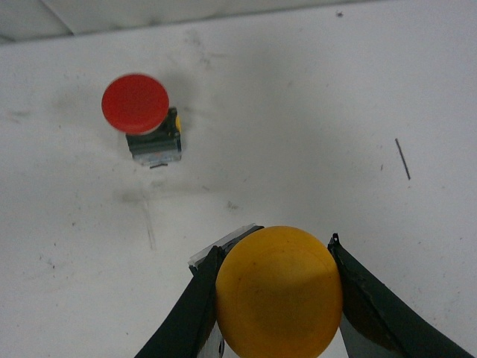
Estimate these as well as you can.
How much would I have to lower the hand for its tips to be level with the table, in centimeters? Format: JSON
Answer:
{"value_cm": 13.5}
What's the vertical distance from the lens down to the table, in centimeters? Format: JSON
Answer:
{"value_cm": 23.7}
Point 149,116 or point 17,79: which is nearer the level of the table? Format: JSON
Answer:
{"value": "point 17,79"}
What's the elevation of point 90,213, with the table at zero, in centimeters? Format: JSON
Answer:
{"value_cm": 0.0}
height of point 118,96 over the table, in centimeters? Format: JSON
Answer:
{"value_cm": 7.3}
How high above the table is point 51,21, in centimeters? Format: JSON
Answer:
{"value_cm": 2.6}
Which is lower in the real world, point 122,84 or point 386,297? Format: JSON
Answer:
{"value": "point 122,84"}
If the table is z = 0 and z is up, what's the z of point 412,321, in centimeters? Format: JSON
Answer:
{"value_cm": 16.9}
